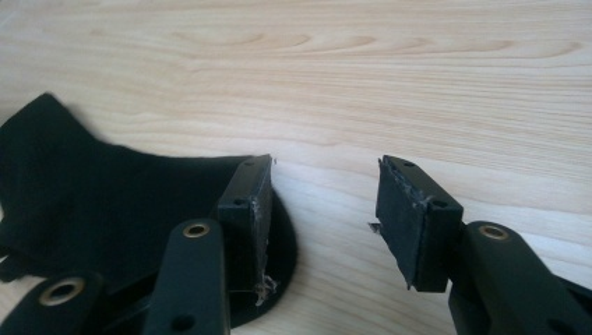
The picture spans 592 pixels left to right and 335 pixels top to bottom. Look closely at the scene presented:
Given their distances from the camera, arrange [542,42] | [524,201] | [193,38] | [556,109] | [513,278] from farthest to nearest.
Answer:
[193,38], [542,42], [556,109], [524,201], [513,278]

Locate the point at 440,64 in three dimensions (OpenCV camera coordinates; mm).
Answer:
(92, -65, 191)

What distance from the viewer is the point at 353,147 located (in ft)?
0.570

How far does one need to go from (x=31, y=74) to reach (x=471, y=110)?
405 mm

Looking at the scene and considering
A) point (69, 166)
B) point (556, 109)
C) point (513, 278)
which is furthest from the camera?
point (69, 166)

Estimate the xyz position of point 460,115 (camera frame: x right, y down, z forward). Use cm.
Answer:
(9.2, -2.9, 16.9)

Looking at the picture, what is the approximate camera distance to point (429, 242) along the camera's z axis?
2.89 inches

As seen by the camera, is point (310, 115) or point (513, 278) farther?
point (310, 115)

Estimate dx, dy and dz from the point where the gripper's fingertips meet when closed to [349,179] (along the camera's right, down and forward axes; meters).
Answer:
(0.020, 0.000, 0.051)

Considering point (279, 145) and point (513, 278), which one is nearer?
point (513, 278)

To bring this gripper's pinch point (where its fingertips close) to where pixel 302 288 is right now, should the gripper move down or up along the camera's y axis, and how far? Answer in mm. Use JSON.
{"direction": "down", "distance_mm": 49}

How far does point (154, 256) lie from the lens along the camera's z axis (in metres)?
0.165

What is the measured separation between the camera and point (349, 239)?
0.480ft

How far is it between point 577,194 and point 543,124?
0.131 ft

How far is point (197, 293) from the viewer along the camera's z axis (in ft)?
0.173

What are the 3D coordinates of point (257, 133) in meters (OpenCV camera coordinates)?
(-0.024, -0.022, 0.196)

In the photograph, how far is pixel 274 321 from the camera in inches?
5.29

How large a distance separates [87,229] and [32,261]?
0.035m

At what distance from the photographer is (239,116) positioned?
209 mm

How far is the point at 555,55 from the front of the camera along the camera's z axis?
0.176m

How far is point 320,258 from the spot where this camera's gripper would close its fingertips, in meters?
0.050

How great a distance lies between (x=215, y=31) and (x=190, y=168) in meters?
0.150

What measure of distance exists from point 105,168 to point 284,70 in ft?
0.470

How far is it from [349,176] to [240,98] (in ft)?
0.337

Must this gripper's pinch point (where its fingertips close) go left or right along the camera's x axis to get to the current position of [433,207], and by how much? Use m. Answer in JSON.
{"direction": "right", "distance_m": 0.024}

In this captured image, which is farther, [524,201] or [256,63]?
[256,63]

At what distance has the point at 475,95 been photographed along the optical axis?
173 mm
